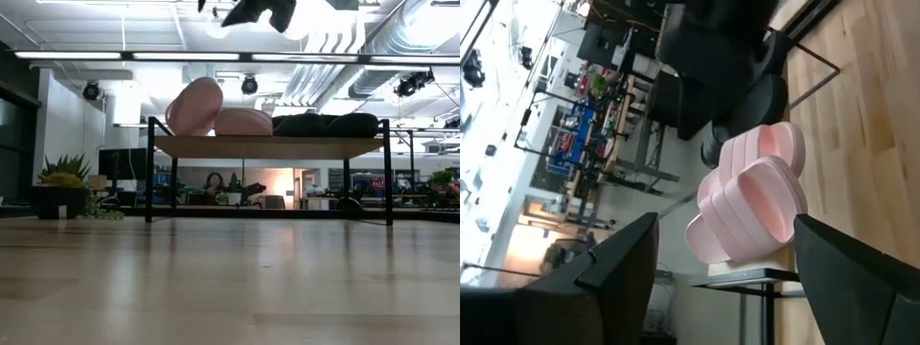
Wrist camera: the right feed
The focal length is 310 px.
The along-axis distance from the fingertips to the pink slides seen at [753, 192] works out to 25.1 centimeters.
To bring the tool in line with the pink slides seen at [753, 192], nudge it right.
